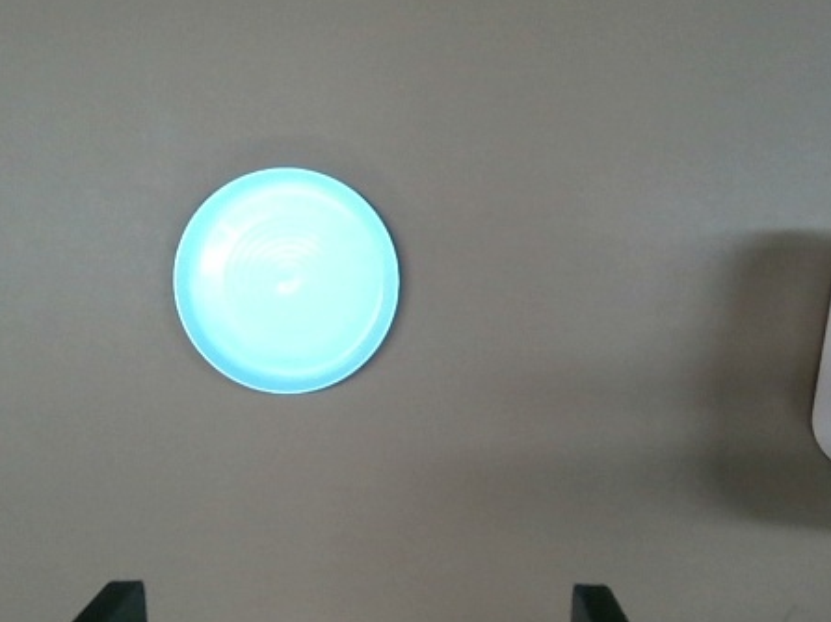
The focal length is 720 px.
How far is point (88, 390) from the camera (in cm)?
61.7
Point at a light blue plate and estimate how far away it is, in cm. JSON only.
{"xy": [283, 260], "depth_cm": 60.1}
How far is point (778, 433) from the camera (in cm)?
62.6
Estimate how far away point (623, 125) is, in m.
0.604
